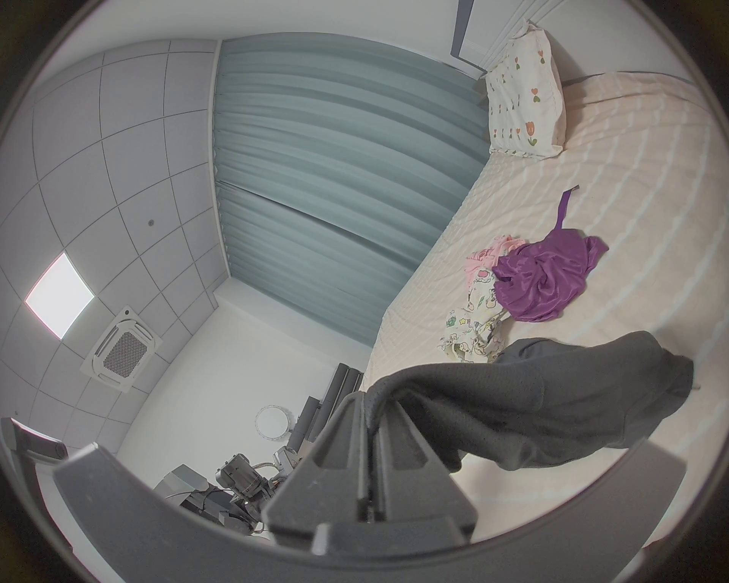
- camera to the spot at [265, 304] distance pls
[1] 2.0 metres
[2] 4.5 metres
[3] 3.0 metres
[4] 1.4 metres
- [3] 3.0 metres
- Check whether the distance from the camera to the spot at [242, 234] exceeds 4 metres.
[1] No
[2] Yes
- [1] No
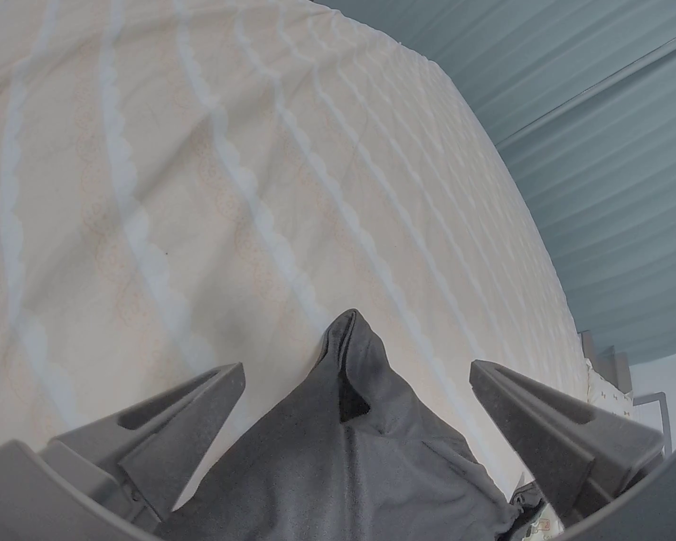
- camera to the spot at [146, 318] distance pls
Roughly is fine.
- 0.1 metres
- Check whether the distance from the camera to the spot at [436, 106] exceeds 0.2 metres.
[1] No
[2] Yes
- [2] Yes
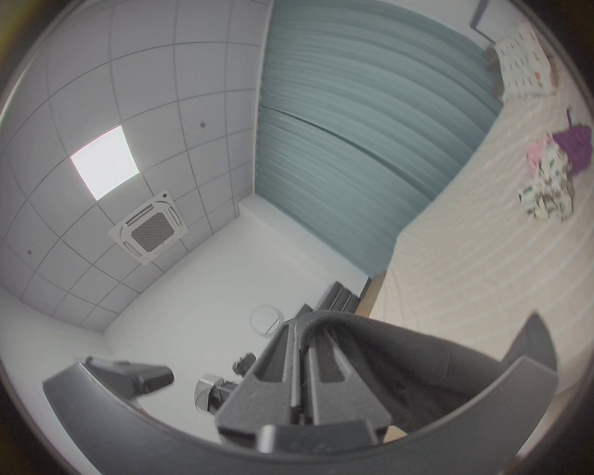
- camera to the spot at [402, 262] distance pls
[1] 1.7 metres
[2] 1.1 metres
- [2] 1.1 metres
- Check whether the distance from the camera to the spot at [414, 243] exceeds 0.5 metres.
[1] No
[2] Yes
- [2] Yes
